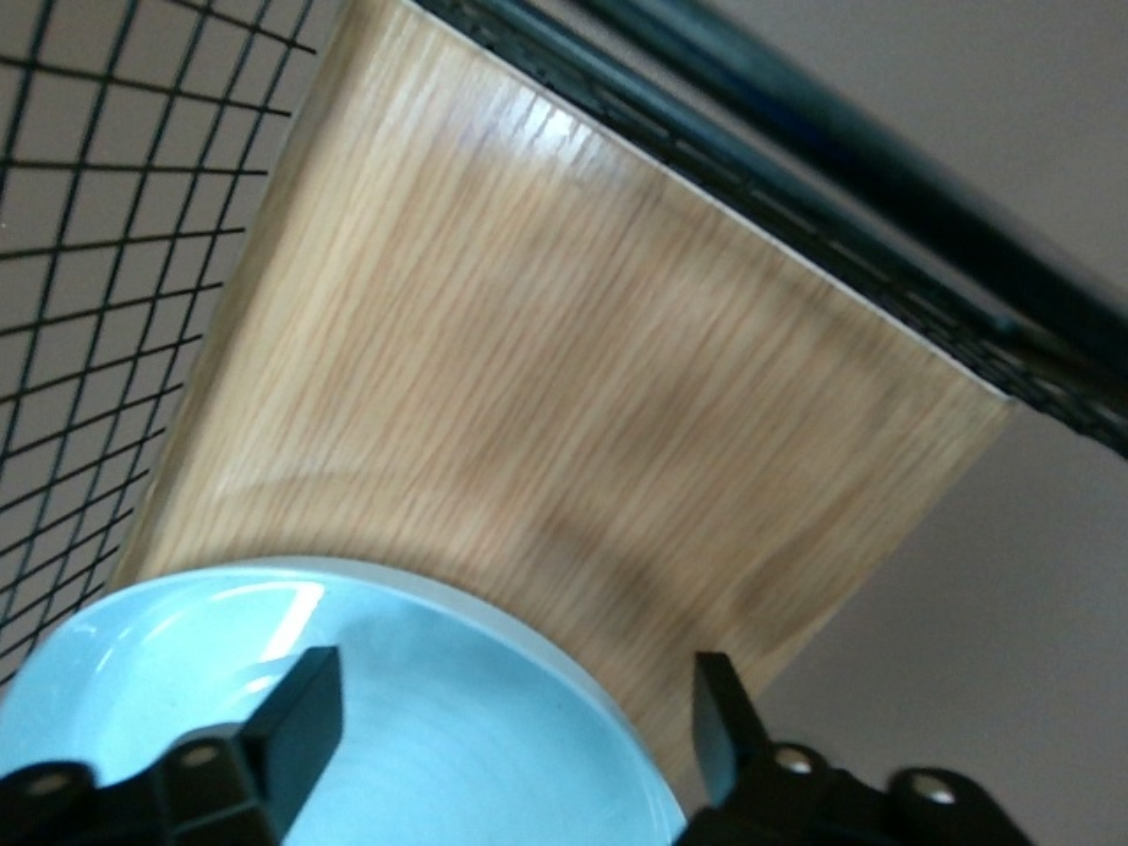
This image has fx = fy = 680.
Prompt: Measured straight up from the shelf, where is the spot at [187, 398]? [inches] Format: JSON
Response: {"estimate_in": 0.0}

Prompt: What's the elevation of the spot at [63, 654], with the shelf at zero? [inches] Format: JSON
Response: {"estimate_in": 0.7}

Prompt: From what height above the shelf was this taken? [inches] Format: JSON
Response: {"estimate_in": 5.7}

